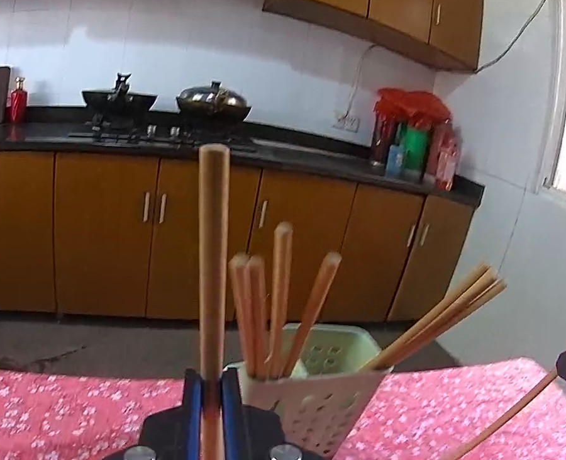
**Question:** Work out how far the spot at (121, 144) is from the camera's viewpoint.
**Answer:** ~1.261 m

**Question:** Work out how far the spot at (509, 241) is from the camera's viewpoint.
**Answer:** ~1.660 m

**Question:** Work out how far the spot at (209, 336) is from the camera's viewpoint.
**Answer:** ~0.106 m

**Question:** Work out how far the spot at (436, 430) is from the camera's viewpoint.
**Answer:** ~0.441 m

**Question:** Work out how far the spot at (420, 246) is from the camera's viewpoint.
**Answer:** ~1.832 m

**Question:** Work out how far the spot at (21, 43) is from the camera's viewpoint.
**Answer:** ~1.419 m

